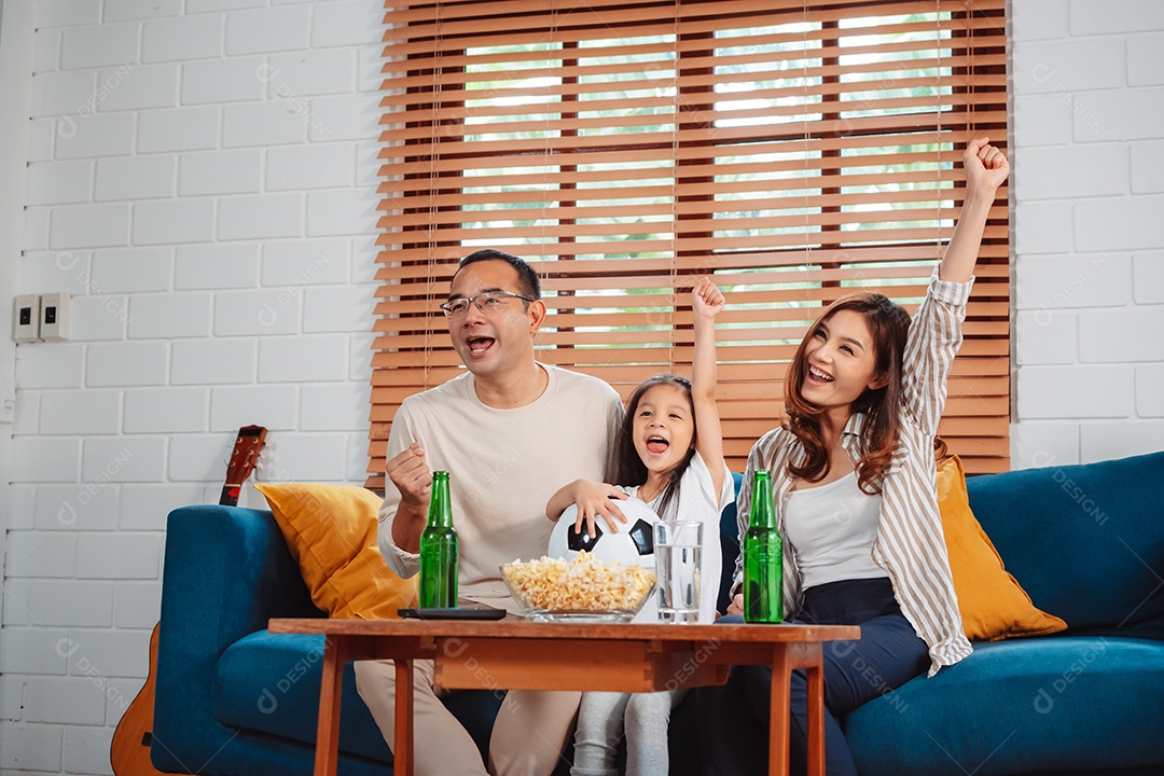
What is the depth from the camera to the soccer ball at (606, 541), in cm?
184.4
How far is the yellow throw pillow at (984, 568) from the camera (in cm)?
233.6
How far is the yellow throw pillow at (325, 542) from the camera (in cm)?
254.5
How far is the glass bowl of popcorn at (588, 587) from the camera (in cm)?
155.8
